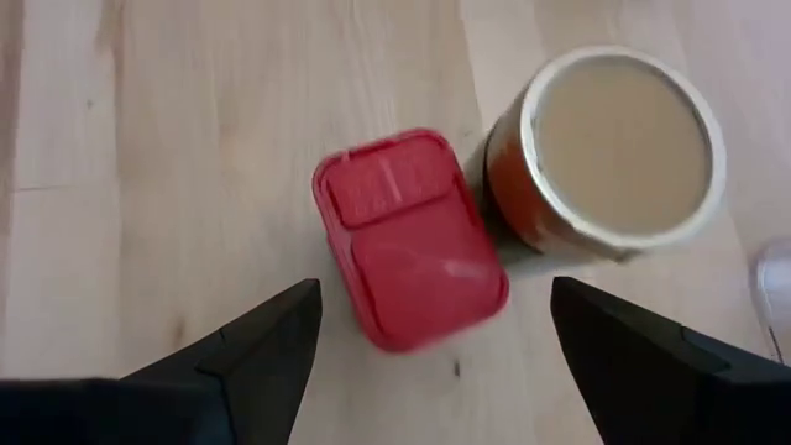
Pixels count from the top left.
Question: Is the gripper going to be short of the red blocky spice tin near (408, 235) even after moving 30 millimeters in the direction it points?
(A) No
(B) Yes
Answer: (A)

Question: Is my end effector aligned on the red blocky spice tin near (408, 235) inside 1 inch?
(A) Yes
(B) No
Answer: (A)

